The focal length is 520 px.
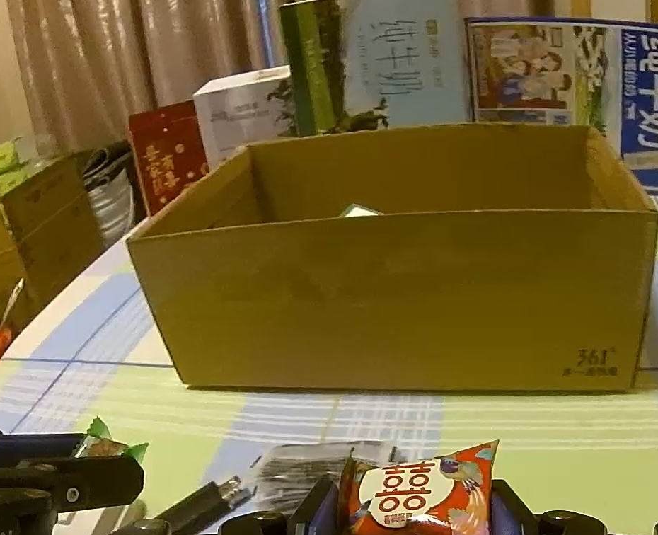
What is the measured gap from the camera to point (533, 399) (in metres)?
0.322

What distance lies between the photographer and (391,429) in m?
0.326

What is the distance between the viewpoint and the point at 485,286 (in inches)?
11.61

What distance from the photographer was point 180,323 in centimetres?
37.2

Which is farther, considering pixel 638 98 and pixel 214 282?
pixel 638 98

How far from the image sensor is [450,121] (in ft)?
1.999

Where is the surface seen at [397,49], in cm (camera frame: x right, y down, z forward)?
(7.0, -25.8, 58.1)

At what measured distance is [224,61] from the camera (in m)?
1.569

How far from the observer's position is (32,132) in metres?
1.844

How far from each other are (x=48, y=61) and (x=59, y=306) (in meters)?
1.622

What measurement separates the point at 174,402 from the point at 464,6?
1.415 metres

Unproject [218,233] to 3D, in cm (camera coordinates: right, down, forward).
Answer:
(-6.8, -2.2, 32.5)

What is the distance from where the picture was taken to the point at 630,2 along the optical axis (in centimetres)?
63.9

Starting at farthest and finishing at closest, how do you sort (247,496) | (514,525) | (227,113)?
(227,113)
(247,496)
(514,525)

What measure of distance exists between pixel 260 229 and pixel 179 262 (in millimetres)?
68

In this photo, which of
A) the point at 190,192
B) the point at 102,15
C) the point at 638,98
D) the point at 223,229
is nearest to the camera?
the point at 223,229

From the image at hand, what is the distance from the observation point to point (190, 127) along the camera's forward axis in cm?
70.0

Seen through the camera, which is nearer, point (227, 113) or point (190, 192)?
point (190, 192)

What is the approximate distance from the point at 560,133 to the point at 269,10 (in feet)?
4.146

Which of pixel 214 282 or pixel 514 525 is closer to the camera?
pixel 514 525

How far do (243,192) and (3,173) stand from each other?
1285mm

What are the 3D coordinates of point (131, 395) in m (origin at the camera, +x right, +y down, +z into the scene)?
(-0.168, 0.100, 0.413)

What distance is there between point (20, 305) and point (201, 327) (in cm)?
105.9
